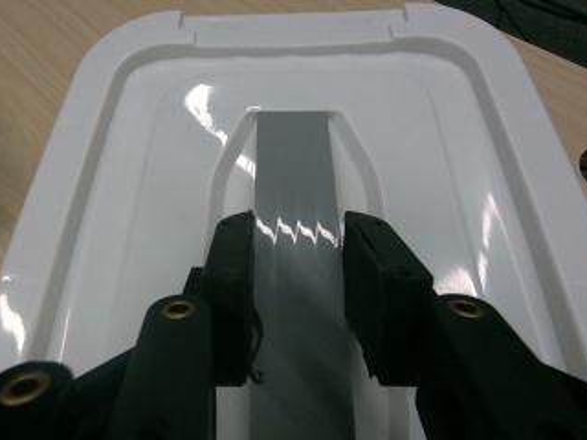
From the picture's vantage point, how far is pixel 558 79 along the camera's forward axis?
1.089ft

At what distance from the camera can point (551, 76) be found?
0.333m

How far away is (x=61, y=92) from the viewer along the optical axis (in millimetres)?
321

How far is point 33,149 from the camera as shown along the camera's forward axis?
0.964ft

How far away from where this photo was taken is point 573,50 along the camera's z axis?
4.277 feet

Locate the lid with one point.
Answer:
[105, 200]

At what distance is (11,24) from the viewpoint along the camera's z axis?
36.1cm
